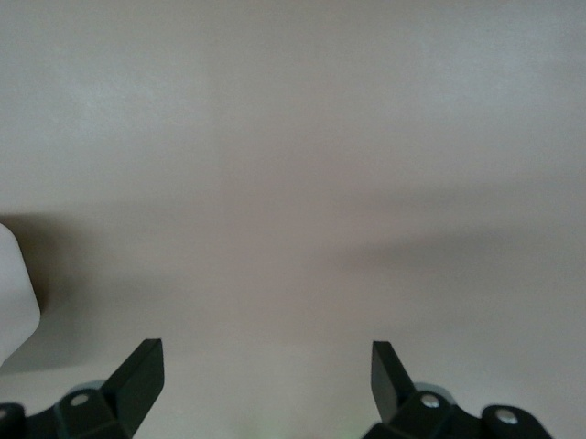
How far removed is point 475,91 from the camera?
0.49 m

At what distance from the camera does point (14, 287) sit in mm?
486

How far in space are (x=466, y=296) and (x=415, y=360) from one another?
0.14 metres

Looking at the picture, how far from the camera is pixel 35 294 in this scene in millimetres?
535

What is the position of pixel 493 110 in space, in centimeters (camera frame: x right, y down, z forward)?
(28.1, -15.8, 50.0)

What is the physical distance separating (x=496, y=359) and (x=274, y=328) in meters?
0.38

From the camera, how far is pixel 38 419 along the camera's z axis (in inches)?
4.02

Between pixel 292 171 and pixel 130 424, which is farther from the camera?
pixel 292 171

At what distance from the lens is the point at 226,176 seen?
51.0 cm

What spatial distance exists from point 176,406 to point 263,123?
493 millimetres

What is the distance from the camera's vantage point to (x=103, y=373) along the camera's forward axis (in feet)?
1.91

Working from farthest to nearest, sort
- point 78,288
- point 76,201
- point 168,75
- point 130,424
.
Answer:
point 78,288, point 76,201, point 168,75, point 130,424

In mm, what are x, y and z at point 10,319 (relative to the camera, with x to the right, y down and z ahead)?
(-383, 133, 472)

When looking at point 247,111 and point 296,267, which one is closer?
point 247,111

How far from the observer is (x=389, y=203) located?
0.53 metres

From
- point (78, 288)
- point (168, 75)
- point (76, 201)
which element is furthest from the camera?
point (78, 288)

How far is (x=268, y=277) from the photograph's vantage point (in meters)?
0.55

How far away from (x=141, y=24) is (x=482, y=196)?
536 mm

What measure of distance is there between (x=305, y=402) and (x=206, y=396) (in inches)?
6.67

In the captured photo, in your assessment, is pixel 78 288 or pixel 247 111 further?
pixel 78 288

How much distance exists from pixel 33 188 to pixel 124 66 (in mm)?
221

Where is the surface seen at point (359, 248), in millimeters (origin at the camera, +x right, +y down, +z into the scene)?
(98, 42, 543)

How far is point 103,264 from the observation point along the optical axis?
53.7 centimetres
